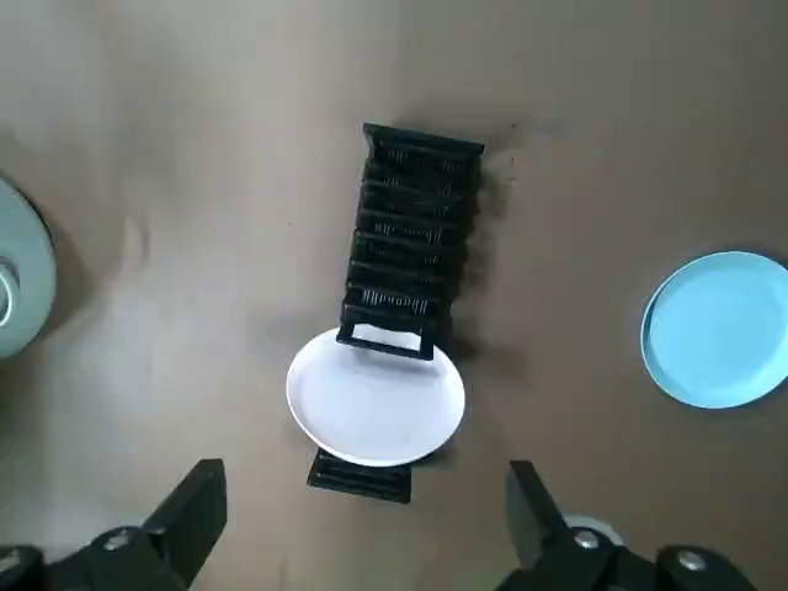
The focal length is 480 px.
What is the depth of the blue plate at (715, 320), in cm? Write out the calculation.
True size ≈ 18.6 cm
Opposite edges: (714, 254), (714, 408)
Apparent size = 408 − 254 = 154 px
Distance from the camera = focal length × true size ÷ apparent size = 480 × 18.6 ÷ 154 = 58.0 cm
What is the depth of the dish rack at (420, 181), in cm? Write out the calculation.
True size ≈ 13.1 cm
Opposite edges: (353, 236), (465, 250)
Apparent size = √((465 − 353)² + (250 − 236)²) = 113 px
Distance from the camera = focal length × true size ÷ apparent size = 480 × 13.1 ÷ 113 = 55.6 cm
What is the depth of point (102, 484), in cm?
65.5
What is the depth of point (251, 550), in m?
0.663
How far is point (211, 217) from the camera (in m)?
0.571
